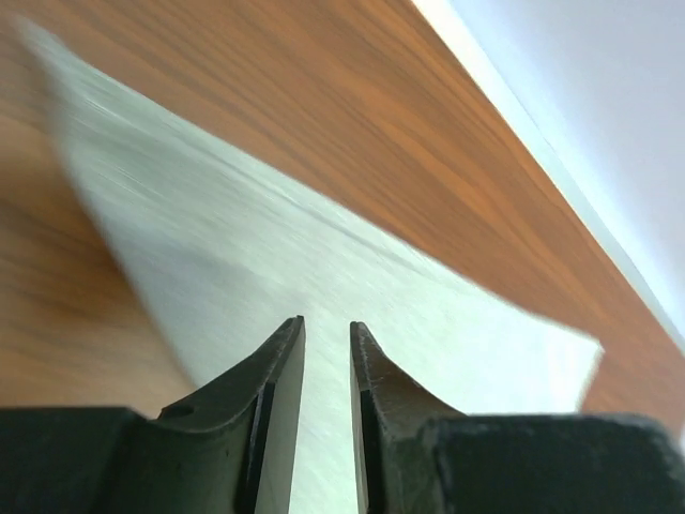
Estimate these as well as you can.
What depth does the camera see the spot at pixel (495, 377) at? [millimeters] -> 328 millimeters.
the spot at pixel (450, 162) vs the spot at pixel (392, 402), which is further away -> The spot at pixel (450, 162).
How far does the spot at pixel (588, 164) lie from the point of view of this shot? [millimeters] -> 356 millimeters.
From this vantage point, how far off is the spot at pixel (546, 277)? [millimeters] -> 349 millimeters.
Depth estimate for the spot at pixel (609, 354), please. [millimeters] -> 462 millimeters.
Estimate the camera's range to the spot at pixel (474, 269). [millimeters] -> 290 millimeters.
